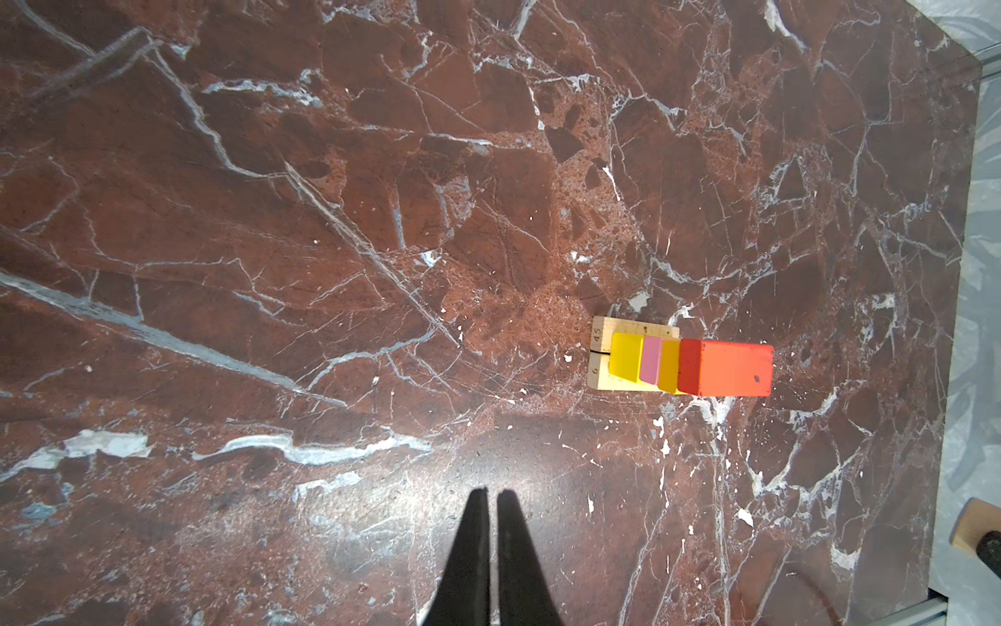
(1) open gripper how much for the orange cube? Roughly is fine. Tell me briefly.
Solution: About 3 centimeters across.
